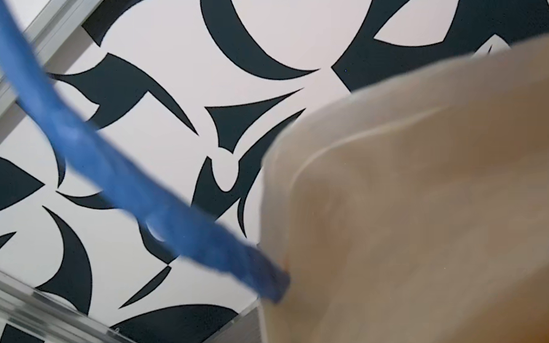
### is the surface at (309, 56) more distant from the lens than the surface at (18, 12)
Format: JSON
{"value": true}

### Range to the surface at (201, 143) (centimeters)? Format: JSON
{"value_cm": 46.8}

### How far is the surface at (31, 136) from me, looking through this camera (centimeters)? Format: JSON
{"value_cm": 42.8}

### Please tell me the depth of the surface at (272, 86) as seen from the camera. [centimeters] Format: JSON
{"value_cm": 44.9}

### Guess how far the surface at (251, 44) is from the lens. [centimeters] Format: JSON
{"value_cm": 42.1}

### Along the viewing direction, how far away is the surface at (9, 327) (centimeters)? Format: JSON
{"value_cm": 50.2}

